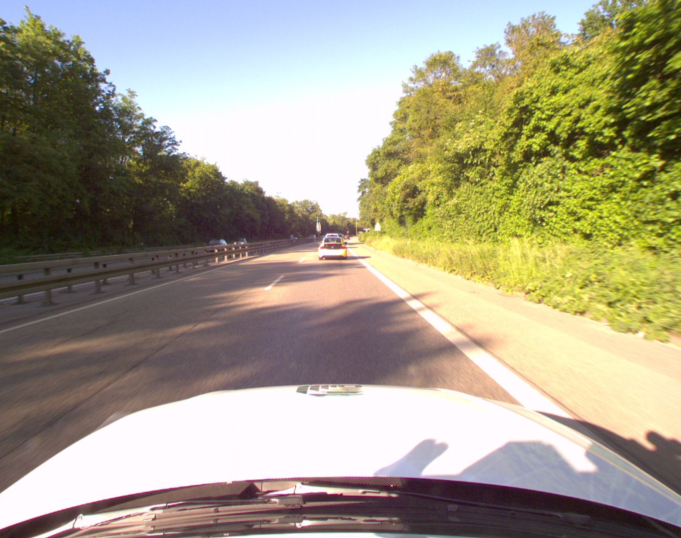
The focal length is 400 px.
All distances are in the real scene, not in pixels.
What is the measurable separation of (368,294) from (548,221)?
8087 mm

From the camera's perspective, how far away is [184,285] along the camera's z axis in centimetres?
1243

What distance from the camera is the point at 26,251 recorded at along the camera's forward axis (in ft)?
85.6

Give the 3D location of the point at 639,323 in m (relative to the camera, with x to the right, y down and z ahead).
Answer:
(4.64, 0.82, 6.56)

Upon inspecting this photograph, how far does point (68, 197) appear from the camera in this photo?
30787 millimetres

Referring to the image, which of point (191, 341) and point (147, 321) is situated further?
point (147, 321)

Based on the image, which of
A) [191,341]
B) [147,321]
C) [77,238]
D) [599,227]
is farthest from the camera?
[77,238]

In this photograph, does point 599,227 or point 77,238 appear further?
point 77,238

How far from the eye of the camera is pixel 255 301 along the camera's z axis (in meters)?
9.30

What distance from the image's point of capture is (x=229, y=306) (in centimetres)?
871

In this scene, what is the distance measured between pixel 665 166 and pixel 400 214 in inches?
1541

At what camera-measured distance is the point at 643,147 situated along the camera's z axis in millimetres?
10335

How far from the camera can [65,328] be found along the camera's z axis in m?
6.71

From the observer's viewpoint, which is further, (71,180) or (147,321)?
(71,180)

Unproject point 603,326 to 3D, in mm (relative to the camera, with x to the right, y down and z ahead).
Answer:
(4307, 908, 6917)

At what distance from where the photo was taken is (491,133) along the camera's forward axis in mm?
15489

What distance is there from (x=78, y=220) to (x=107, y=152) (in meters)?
6.83

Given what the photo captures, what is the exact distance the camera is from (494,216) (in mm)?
18989

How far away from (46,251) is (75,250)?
203cm

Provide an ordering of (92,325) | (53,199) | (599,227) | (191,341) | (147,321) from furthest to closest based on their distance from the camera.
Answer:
(53,199) → (599,227) → (147,321) → (92,325) → (191,341)

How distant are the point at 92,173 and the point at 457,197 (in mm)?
33665

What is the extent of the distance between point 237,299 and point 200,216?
186 ft

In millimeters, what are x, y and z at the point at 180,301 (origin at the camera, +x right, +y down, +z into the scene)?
(-3756, 732, 9300)
